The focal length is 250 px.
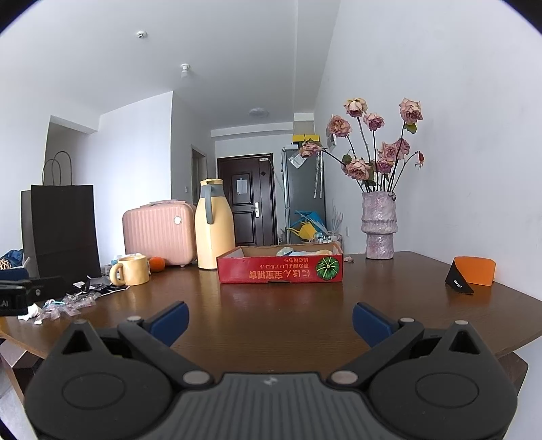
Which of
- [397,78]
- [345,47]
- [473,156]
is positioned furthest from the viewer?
[345,47]

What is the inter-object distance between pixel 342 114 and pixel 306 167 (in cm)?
144.2

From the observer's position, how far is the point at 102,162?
2.979 m

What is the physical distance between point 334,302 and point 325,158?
2.994 meters

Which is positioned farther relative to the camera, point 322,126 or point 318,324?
point 322,126

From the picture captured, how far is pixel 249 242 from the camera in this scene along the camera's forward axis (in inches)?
209.22

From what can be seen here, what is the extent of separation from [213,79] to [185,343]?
131.67 inches

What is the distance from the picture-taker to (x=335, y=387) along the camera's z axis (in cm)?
5.7

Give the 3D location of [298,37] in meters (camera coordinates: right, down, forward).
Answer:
(0.257, -1.979, 1.820)

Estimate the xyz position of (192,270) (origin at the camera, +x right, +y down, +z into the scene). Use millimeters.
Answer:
(-277, 95, 846)

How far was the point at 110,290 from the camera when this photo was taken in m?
0.600

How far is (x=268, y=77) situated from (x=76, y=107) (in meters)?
2.738

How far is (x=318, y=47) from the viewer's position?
1969 mm

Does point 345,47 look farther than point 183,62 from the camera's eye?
No

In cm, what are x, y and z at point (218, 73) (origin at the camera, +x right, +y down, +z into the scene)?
(-66.2, -210.3, 255.7)

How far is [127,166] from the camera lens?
2.970 meters

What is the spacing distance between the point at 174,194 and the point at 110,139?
1421 mm

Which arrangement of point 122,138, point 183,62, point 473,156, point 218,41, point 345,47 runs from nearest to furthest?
point 473,156 < point 345,47 < point 218,41 < point 183,62 < point 122,138

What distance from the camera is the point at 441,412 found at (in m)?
0.039

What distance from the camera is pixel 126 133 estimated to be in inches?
114.85

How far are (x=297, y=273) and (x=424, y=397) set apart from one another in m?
0.585

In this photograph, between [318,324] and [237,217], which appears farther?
[237,217]

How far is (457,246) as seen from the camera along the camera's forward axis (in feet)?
2.084
